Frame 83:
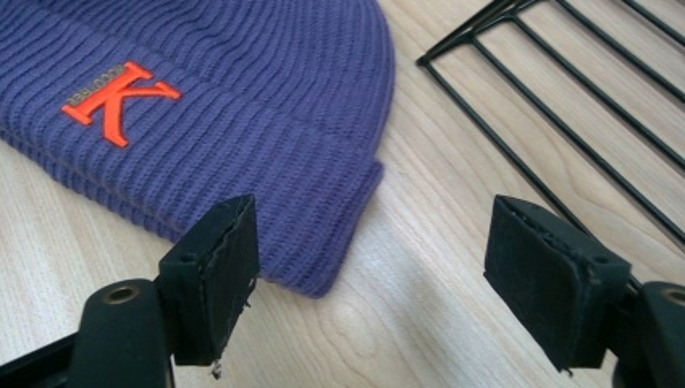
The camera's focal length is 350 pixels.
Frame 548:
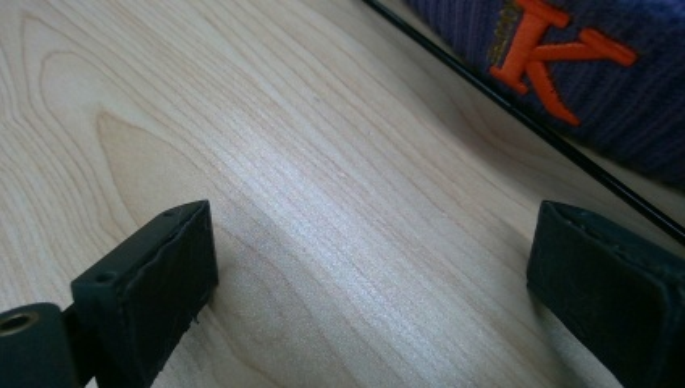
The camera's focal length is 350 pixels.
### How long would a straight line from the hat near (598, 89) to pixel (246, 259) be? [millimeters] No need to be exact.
roughly 104 mm

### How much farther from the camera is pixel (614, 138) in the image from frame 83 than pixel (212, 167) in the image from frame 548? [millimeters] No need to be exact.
57 mm

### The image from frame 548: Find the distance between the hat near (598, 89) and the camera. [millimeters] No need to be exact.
roughly 89 mm

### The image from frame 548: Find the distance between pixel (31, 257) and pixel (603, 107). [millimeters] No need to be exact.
roughly 165 mm

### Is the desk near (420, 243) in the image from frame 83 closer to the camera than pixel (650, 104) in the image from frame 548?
no

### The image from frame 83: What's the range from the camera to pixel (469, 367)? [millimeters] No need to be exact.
roughly 135 mm

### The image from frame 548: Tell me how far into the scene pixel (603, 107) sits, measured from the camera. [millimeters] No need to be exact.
roughly 92 mm

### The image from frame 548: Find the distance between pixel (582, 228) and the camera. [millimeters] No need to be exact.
roughly 69 mm

